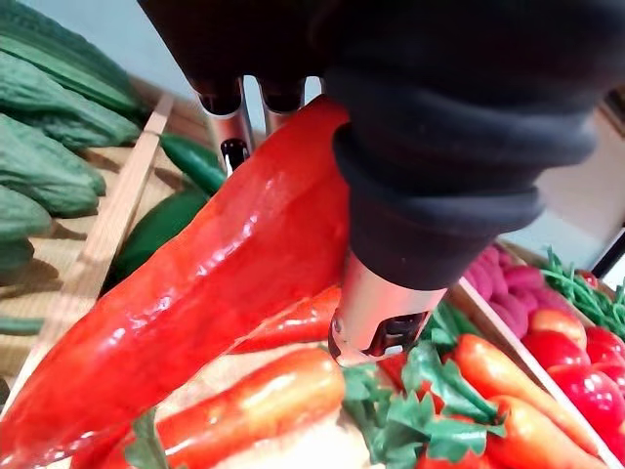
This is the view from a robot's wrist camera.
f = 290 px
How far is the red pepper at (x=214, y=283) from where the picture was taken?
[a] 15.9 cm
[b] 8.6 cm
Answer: [b]
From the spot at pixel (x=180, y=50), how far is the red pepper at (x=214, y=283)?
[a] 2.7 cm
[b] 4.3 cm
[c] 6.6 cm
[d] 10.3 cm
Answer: [c]
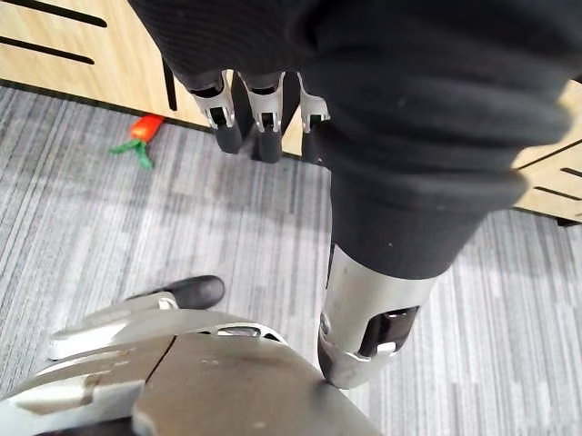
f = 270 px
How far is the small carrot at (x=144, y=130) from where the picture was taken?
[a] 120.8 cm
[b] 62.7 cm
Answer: [b]
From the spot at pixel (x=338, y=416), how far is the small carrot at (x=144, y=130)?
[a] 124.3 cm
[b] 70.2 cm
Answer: [b]
